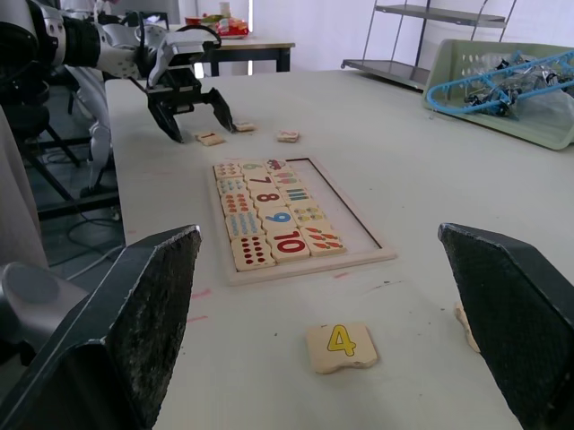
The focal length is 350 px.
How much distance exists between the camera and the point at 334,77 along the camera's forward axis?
2.833ft

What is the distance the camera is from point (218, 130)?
513 mm

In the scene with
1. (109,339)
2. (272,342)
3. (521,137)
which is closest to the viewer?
(109,339)

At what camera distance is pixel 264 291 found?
237mm

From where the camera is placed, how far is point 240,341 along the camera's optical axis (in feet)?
0.660

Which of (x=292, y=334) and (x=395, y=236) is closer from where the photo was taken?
(x=292, y=334)

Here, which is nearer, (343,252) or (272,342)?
(272,342)

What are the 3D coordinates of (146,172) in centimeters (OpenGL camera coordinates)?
(-15.4, 4.6, -39.0)

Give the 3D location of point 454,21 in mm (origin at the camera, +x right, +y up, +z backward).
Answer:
(349, 396, -711)

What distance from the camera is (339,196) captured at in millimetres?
346

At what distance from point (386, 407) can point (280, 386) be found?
53 millimetres

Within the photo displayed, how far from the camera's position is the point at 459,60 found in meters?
0.623

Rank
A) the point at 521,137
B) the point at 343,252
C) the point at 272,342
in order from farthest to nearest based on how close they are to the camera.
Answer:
the point at 521,137 > the point at 343,252 > the point at 272,342

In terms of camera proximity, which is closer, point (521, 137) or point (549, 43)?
point (521, 137)

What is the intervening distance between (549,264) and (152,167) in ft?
1.301

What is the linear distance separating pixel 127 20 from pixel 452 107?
0.510 m

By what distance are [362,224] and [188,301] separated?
0.234m

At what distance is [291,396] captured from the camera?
0.174 m

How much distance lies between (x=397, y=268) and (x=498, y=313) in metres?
0.188

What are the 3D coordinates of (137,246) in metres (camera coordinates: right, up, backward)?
(-0.032, -0.007, -0.076)

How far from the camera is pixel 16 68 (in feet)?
1.344

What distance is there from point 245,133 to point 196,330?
0.351 metres

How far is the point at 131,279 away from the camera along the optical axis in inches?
2.56
